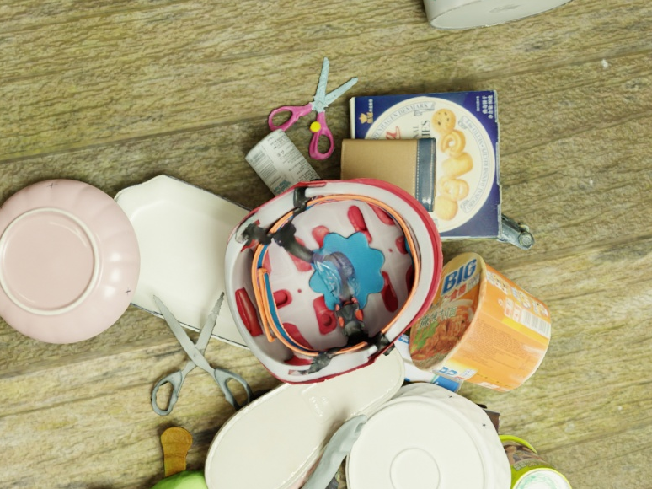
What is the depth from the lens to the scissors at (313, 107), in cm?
97.6
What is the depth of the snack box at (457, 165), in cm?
96.1
